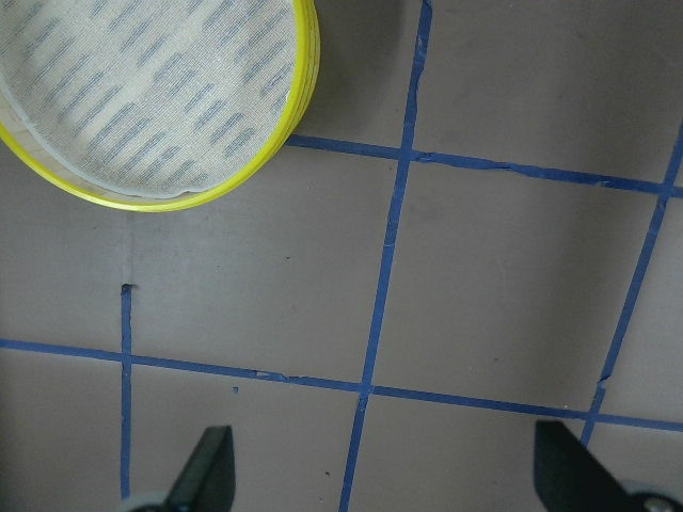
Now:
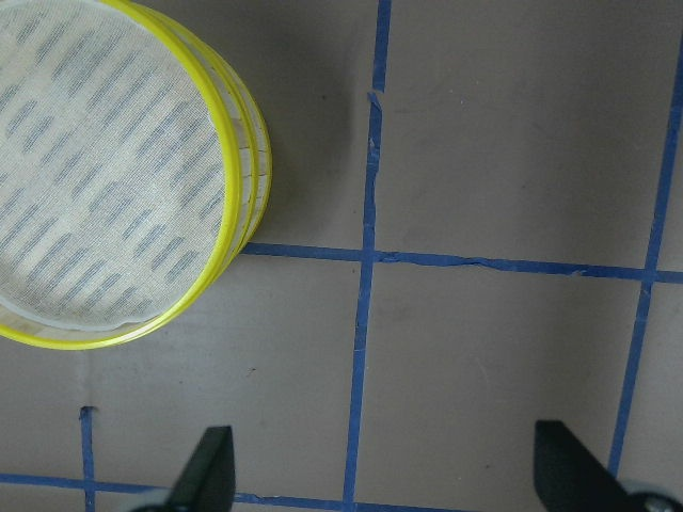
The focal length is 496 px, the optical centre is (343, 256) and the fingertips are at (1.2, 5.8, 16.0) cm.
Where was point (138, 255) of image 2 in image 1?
[198, 128]
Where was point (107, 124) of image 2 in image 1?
out of view
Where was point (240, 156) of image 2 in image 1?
[309, 33]
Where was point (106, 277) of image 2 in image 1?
[166, 149]
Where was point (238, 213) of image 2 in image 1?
[302, 91]
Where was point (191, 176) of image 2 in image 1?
[255, 52]
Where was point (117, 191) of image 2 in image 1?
[183, 62]
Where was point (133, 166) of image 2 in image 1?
[200, 38]
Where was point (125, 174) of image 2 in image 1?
[191, 45]
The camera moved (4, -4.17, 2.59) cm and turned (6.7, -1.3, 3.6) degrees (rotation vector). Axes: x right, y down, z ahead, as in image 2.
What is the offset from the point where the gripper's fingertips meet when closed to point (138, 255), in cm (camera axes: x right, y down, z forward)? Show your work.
In image 1: (198, 128)
Lens distortion: small
Without the rotation = (198, 128) rotated by (-6.7, 1.3, -3.6) degrees = (207, 198)
Parallax in x = 207 − 138 = 69 px
Pixels from centre = 207 − 343 = -136 px
Depth = (focal length × move right − pixels from centre × move ahead) ÷ parallax = (496 × 4 − (-136) × 2.59) ÷ 69 = (1984 − (-352.24)) ÷ 69 = 2336.24 ÷ 69 = 33.9 cm
Right of the camera = (x − centre x) × depth ÷ focal length = (138 − 343) × 33.9 ÷ 496 = -14.0 cm
Down from the camera = (y − centre y) × depth ÷ focal length = (255 − 256) × 33.9 ÷ 496 = -0.1 cm
From the fingertips = (right, down, depth) − fingertips = (-14.0, -0.1, 33.9) − (1.2, 5.8, 16.0) = (-15.2, -5.9, 17.9) cm
If I closed now, would that point be between the fingertips? no
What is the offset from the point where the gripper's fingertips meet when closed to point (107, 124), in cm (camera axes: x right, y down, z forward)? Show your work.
In image 1: out of view, so can't triangulate
Depth ≈ 31.7 cm
Right of the camera = (x − centre x) × depth ÷ focal length = (107 − 343) × 31.7 ÷ 496 = -15.1 cm
Down from the camera = (y − centre y) × depth ÷ focal length = (124 − 256) × 31.7 ÷ 496 = -8.4 cm
From the fingertips = (right, down, depth) − fingertips = (-15.1, -8.4, 31.7) − (1.2, 5.8, 16.0) = (-16.3, -14.2, 15.7) cm
If I closed now, would that point be between the fingertips? no
